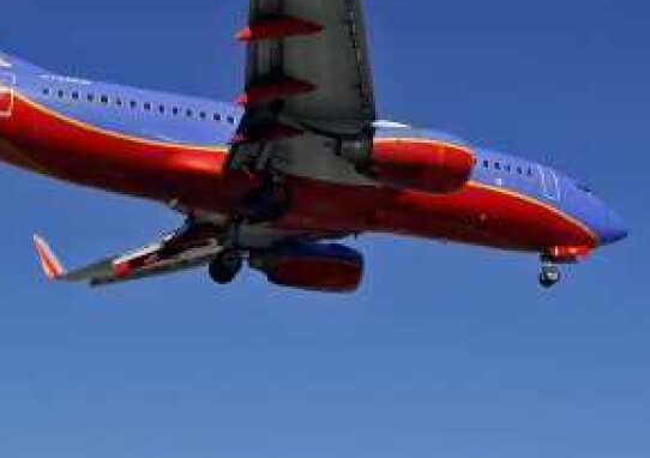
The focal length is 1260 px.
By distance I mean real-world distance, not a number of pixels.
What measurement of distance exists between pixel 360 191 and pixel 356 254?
10.5 feet

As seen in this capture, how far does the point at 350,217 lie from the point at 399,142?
313cm

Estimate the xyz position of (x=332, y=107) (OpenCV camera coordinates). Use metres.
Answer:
(0.14, -2.34, 24.71)

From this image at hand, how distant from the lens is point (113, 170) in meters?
25.7

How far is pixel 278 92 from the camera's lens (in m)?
24.1

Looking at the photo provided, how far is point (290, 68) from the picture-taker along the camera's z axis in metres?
24.1

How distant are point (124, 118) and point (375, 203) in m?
5.49

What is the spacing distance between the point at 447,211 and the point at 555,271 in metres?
3.98

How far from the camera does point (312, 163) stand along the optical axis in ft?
84.6

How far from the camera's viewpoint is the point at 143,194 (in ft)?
86.4

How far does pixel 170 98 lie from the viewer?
26215mm

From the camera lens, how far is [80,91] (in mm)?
25755

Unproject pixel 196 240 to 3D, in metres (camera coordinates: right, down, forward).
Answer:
(-3.10, 0.27, 30.34)

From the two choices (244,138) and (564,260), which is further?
(564,260)

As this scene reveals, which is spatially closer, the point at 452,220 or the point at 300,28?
the point at 300,28

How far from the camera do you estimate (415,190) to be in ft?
84.3

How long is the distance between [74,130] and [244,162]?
346 cm

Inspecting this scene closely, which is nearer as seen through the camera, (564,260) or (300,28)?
(300,28)

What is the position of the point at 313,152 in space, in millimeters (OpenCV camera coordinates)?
(-239, -1519, 25538)

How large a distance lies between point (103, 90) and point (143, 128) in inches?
47.5

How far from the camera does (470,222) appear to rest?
28138mm
